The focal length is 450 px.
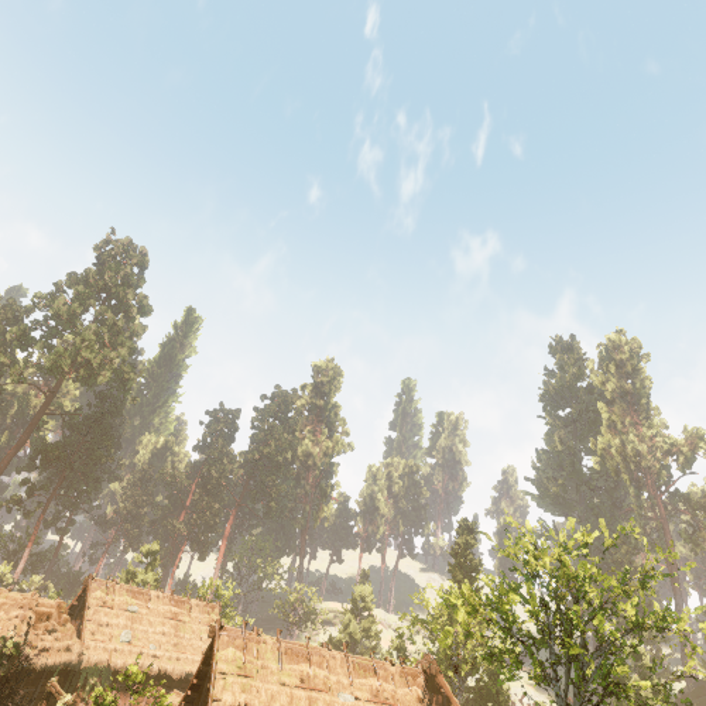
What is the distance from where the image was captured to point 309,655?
981 inches

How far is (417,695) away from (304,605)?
1822 inches

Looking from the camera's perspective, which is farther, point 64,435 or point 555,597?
point 64,435

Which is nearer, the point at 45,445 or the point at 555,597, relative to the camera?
the point at 555,597

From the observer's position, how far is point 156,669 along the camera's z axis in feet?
115

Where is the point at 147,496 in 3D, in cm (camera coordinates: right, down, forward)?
(-3533, 2410, 7714)

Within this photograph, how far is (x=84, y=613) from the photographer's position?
34471 millimetres

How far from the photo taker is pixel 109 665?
32788 millimetres

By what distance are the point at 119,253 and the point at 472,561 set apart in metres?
68.6

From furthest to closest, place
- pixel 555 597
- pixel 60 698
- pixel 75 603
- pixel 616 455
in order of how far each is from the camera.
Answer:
1. pixel 616 455
2. pixel 75 603
3. pixel 555 597
4. pixel 60 698

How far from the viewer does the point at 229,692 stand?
2146cm

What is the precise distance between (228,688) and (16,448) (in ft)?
184

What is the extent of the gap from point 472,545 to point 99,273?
6818 centimetres

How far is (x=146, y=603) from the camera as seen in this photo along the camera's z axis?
38.6 metres

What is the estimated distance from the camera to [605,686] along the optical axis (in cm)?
2305

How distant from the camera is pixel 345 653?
26.1 m

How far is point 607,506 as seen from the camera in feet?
266

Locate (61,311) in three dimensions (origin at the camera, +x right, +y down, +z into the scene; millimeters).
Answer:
(-42198, -6193, 62545)

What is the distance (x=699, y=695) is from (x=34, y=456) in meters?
94.5

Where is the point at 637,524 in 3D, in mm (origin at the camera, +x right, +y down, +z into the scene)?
(44148, 26381, 75504)

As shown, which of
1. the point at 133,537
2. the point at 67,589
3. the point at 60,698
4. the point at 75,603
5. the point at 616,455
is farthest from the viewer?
the point at 616,455

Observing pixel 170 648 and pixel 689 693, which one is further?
pixel 689 693

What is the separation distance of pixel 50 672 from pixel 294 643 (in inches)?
686
